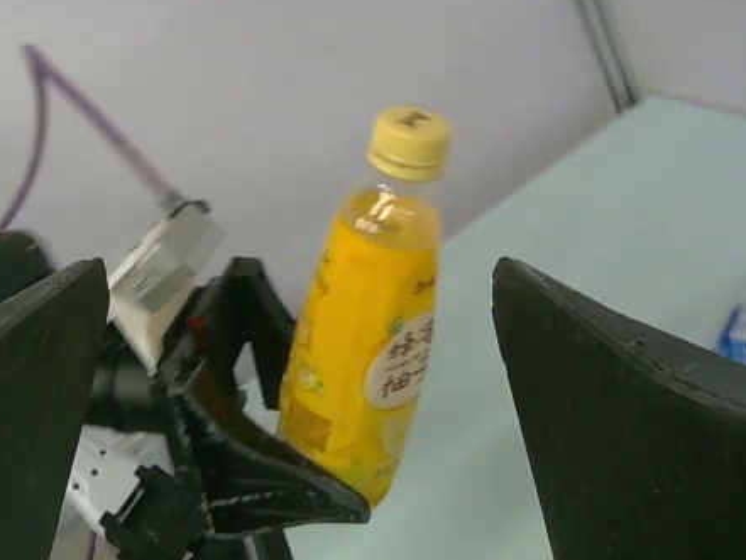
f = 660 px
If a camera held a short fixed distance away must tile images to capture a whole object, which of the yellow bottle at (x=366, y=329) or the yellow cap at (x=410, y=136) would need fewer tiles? the yellow cap
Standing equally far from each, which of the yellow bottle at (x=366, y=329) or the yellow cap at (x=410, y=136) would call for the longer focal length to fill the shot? the yellow cap
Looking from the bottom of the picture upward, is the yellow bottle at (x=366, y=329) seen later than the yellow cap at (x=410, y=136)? no
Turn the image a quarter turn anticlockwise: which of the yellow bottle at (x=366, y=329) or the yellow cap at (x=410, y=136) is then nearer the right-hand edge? the yellow bottle
